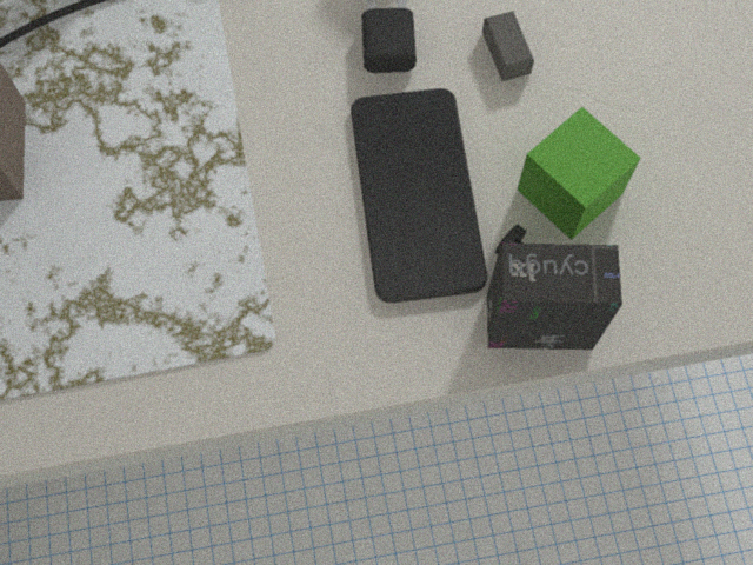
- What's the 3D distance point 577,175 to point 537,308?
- About 10.6cm
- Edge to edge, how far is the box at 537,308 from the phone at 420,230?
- About 0.4cm
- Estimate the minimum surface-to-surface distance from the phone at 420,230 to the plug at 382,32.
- About 1.8cm
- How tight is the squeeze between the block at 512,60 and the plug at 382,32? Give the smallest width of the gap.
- About 4.9cm
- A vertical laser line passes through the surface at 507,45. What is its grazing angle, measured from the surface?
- About 90 degrees
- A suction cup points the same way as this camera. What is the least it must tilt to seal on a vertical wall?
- About 69 degrees
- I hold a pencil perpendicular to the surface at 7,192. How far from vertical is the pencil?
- About 90 degrees
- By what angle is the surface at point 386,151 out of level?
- About 0 degrees
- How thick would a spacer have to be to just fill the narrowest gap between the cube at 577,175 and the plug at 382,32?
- About 11.5cm
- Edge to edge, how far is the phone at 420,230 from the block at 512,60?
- About 3.7cm
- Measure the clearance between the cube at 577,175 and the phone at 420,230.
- About 3.1cm
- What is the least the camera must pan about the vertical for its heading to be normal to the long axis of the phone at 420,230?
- About 83 degrees
